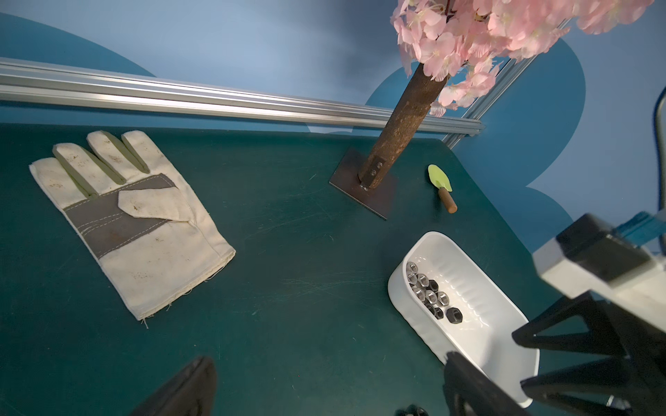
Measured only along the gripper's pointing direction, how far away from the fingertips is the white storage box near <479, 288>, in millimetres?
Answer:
265 mm
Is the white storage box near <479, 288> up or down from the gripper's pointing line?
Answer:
down
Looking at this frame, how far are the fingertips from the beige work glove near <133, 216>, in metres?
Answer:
0.322 m
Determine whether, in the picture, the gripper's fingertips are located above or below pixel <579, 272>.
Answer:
below
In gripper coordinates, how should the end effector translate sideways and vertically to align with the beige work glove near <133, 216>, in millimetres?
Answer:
247 mm left; 38 mm down
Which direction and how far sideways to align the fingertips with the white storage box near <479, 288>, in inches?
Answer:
10.7 in right
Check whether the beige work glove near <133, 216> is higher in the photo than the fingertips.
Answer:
yes
